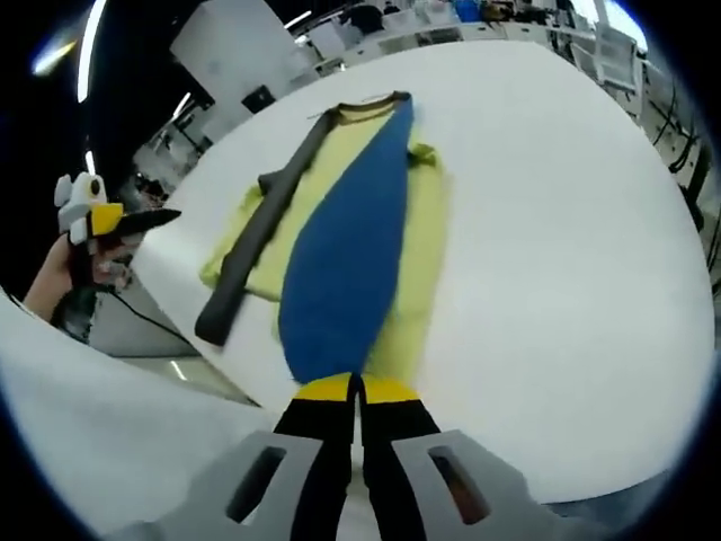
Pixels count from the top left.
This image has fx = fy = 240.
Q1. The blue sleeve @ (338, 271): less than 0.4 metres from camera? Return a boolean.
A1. True

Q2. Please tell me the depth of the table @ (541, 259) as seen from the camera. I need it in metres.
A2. Roughly 0.136 metres.

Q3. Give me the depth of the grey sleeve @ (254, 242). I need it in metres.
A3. Roughly 0.278 metres.

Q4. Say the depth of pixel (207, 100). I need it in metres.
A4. Roughly 2.356 metres.

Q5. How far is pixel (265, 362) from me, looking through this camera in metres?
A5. Roughly 0.205 metres.

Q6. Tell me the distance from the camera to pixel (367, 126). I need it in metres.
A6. Roughly 0.339 metres.

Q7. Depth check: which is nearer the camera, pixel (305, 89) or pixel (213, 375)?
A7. Pixel (213, 375).

